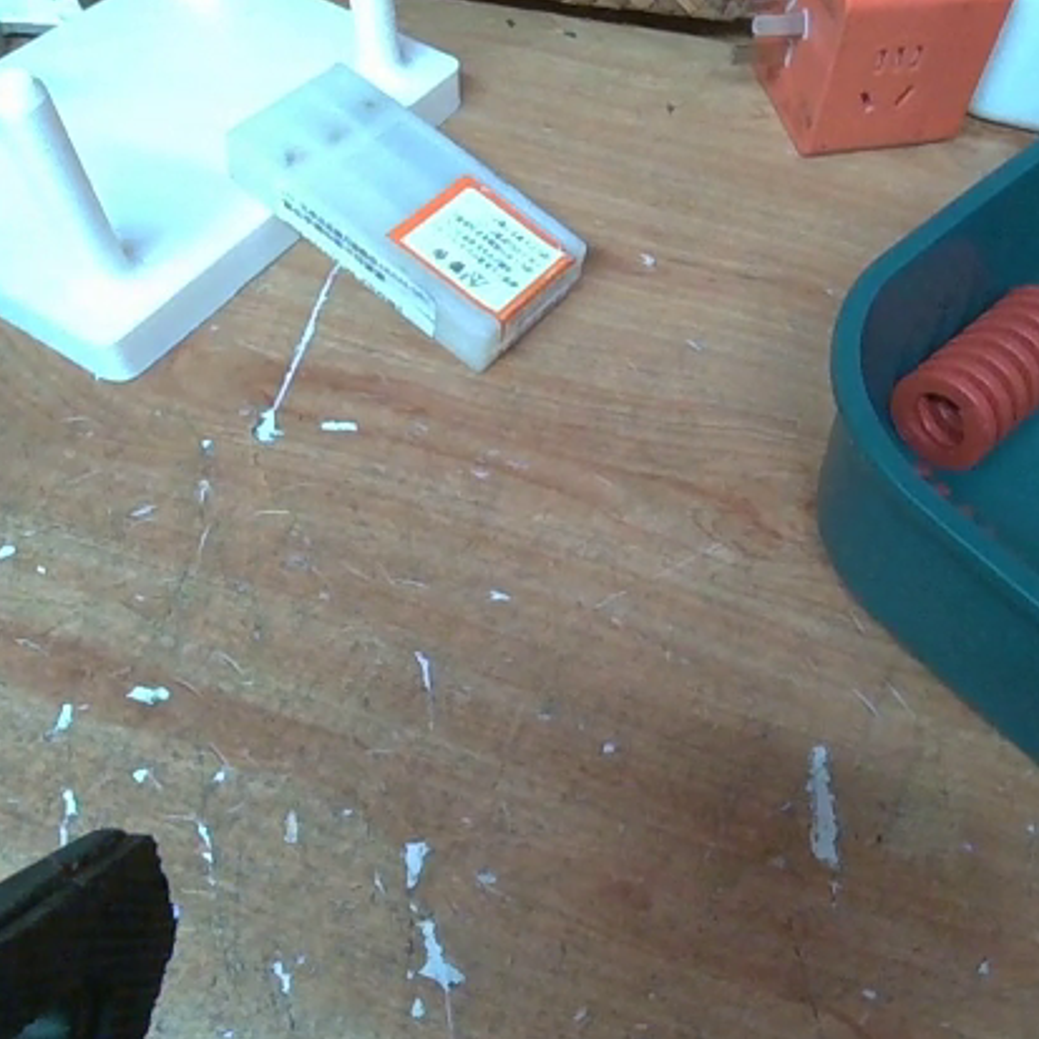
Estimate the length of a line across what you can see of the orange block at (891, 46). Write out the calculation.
Actual span ≈ 7.1 cm
Endpoints: (773, 46), (992, 46)
Span in pixels = 992 - 773 = 219 px
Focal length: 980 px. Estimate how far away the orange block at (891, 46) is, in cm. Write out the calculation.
Distance from the camera = focal length × actual span / span in pixels = 980 × 7.1 / 219 = 31.8 cm
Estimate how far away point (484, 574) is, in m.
0.244
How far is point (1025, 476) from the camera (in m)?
0.269
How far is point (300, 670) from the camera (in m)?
0.228
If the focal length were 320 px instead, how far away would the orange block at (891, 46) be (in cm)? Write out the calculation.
Distance from the camera = focal length × actual span / span in pixels = 320 × 7.1 / 219 = 10.4 cm
